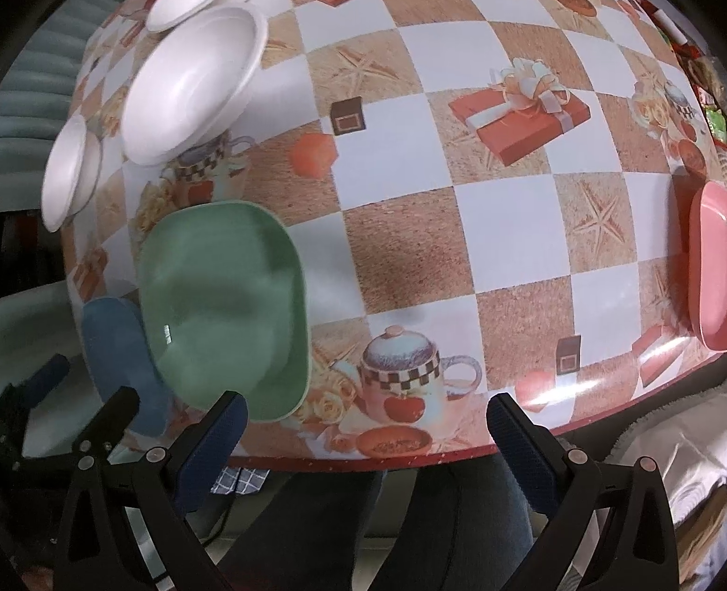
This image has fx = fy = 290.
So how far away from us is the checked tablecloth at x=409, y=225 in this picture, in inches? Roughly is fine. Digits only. 8
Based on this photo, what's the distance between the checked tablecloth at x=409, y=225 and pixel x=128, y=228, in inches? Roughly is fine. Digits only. 12
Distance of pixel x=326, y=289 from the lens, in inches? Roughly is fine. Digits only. 9
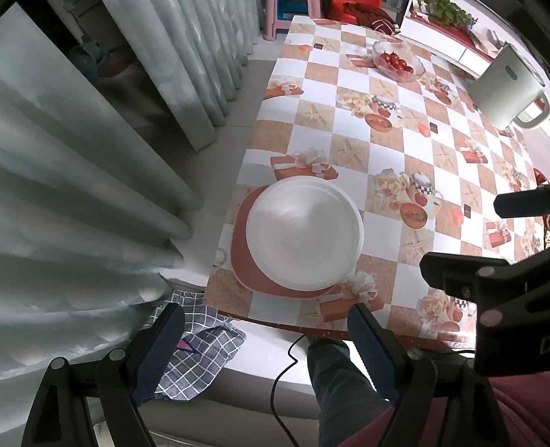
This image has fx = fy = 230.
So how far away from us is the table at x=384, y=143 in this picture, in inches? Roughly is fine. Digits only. 14
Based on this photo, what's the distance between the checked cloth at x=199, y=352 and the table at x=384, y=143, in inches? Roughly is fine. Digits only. 29
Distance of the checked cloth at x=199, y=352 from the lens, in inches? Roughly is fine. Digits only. 24
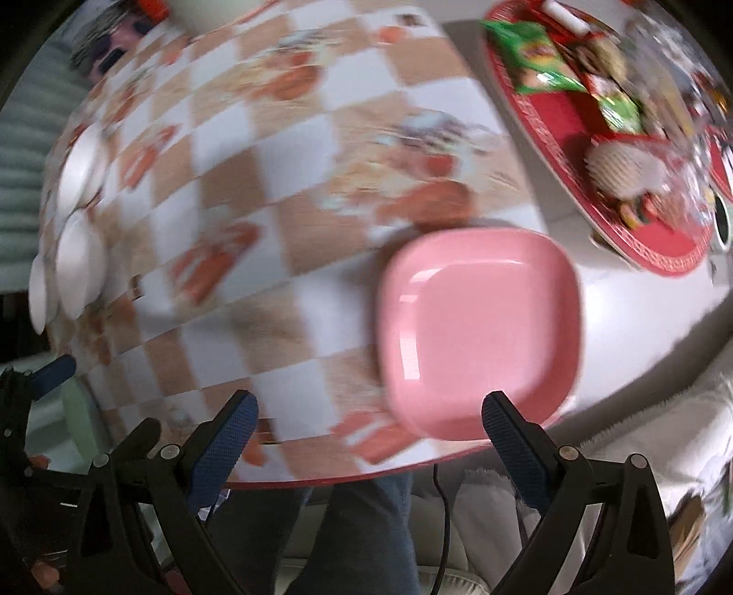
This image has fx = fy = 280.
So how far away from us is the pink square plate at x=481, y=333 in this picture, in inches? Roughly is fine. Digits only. 8
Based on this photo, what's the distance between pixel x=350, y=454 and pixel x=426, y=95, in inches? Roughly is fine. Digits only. 12
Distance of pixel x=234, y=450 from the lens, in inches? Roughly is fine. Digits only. 3
